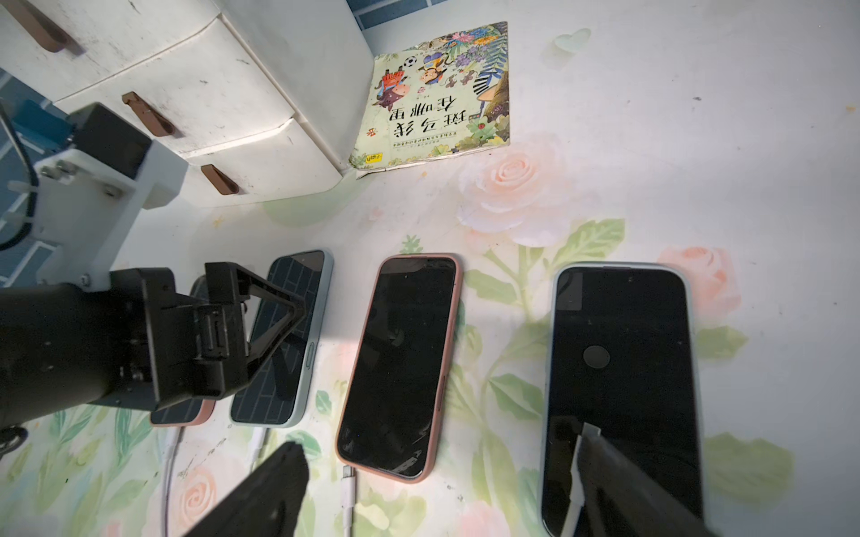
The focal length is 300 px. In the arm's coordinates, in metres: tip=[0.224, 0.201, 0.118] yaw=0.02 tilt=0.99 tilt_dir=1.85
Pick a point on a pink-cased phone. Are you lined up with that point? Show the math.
Pink-cased phone: pixel (413, 256)
Spot straight below the gripper: (499, 449)
Error right in the image ≈ -0.057 m
Error up in the image ≈ 0.133 m
Image right, in the arm's axes = (cos(yaw), sin(yaw)) = (cos(0.02), sin(0.02)) = (1.000, 0.020)
Image up, in the arm's axes = (-sin(yaw), cos(yaw)) = (-0.020, 1.000)
Move = error right × image right + error up × image up = -0.057 × (1.000, 0.020) + 0.133 × (-0.020, 1.000) = (-0.060, 0.132) m
Goal = tip + move = (0.224, 0.201) + (-0.060, 0.132) = (0.164, 0.333) m
Length of the move = √((-0.060)² + 0.132²) = 0.145 m
Lined up (within 0.02 m)? 0.145 ≥ 0.02, so no
